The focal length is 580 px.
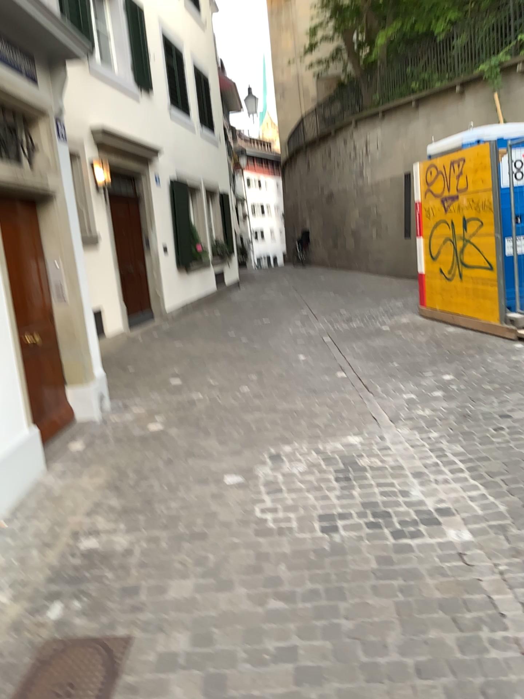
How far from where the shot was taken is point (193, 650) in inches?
84.1

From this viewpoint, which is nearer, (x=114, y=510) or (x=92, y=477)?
(x=114, y=510)

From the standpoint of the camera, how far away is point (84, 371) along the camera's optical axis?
16.2 ft

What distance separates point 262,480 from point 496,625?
1.61 metres

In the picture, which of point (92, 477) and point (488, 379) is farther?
point (488, 379)

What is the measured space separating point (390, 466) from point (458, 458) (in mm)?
423

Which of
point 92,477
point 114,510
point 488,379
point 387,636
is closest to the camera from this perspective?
point 387,636

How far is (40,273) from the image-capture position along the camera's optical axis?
176 inches

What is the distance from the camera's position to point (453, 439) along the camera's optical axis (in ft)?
12.7

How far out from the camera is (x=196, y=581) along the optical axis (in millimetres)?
2535

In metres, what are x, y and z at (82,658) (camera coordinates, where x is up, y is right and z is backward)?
(-1.14, -0.67, -2.15)

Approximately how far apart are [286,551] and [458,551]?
772 millimetres

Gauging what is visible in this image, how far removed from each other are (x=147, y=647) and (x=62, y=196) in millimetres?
3526

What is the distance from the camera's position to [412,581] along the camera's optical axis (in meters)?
2.43

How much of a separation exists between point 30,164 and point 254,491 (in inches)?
111

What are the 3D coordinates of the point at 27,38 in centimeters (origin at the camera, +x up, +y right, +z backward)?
(221, -168, -417)

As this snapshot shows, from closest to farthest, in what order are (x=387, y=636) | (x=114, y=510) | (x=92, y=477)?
(x=387, y=636), (x=114, y=510), (x=92, y=477)

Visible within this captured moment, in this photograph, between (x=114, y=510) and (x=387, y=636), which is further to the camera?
(x=114, y=510)

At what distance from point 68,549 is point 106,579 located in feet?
1.21

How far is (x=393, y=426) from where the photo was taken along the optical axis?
4219 millimetres

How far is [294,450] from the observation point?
3916mm

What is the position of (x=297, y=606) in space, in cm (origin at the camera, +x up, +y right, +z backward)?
(-103, 14, -233)

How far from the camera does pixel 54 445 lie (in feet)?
13.9
